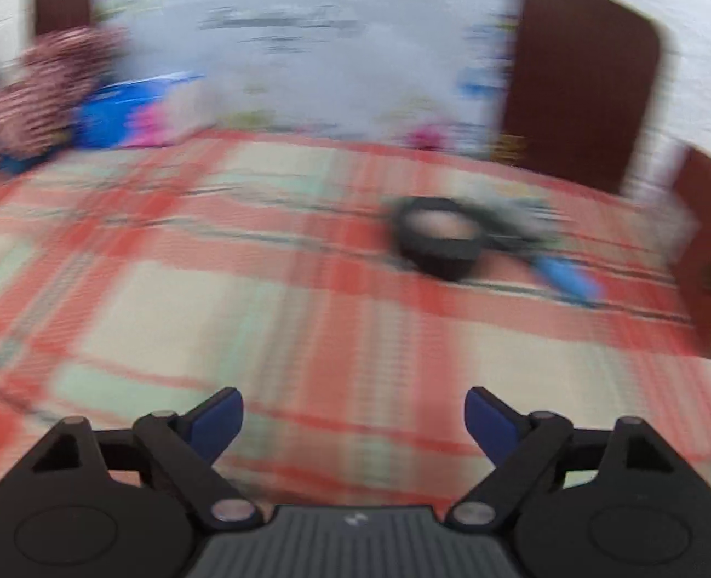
Q: distance between the tape roll at column 441, row 236 and the spot at pixel column 334, row 278? Give it in centimeters. Number only. -> 7.8
Work out how far the tape roll at column 441, row 236 is from the camera's viewpoint. Give it in centimeters. Number only. -> 26.4
Determine whether the spot at pixel column 171, row 345 is located at a distance greater than 30 cm from the camera. -> No.
Need the closer of the spot at pixel column 664, row 91 and the spot at pixel column 258, row 515 to the camera. -> spot at pixel column 258, row 515
What distance is the spot at pixel column 292, row 148 from the camera at? Give it in centimeters. Number only. -> 38.4
